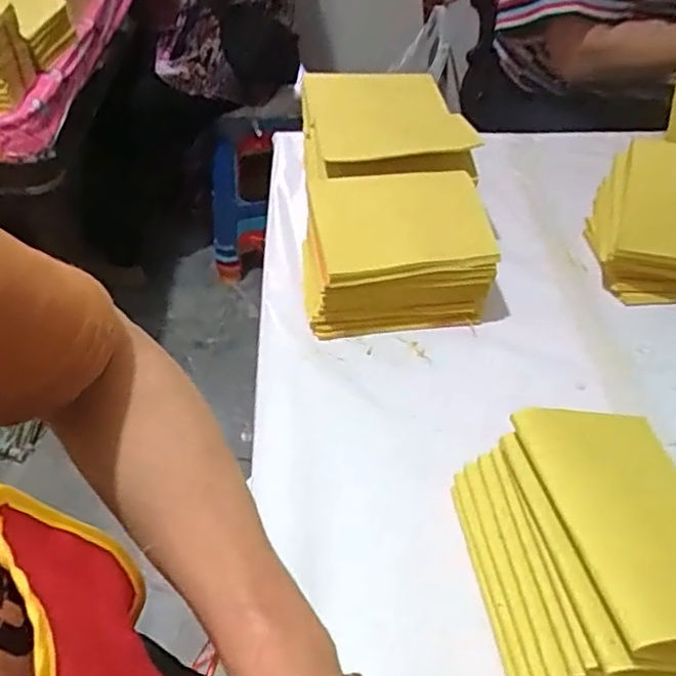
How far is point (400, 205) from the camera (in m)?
0.667
